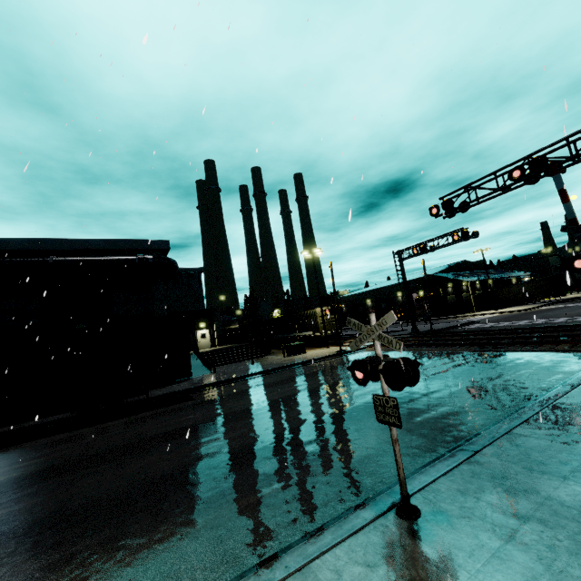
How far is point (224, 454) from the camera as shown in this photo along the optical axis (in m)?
7.75

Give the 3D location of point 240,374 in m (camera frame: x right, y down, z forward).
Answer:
(-3.50, 5.83, 20.16)

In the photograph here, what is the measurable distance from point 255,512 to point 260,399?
8.12 m

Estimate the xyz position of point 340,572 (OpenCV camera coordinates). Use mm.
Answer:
(576, 3220, 3318)

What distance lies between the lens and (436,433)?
7039 millimetres

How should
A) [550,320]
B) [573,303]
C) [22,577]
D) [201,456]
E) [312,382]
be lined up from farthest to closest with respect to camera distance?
[573,303] → [550,320] → [312,382] → [201,456] → [22,577]

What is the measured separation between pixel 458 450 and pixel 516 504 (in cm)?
158

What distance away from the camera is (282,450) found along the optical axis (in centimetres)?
742

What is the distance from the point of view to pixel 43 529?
5.57 metres

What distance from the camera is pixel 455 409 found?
8344mm

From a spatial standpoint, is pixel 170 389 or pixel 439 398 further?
pixel 170 389

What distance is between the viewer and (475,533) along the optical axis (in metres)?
3.57

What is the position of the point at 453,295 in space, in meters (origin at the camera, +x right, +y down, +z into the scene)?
(31.61, 0.97, 56.34)

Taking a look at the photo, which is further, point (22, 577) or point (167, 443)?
point (167, 443)

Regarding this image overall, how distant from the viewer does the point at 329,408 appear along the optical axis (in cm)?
1034

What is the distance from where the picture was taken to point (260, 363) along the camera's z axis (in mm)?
24719

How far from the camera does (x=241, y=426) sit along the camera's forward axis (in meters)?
9.87

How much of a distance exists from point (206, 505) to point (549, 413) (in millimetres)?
7631

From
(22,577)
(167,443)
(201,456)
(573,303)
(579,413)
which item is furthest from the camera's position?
(573,303)

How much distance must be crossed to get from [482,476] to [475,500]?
0.70 m

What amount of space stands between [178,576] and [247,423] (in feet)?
20.1

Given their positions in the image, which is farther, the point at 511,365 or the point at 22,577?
the point at 511,365

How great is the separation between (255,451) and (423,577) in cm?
522
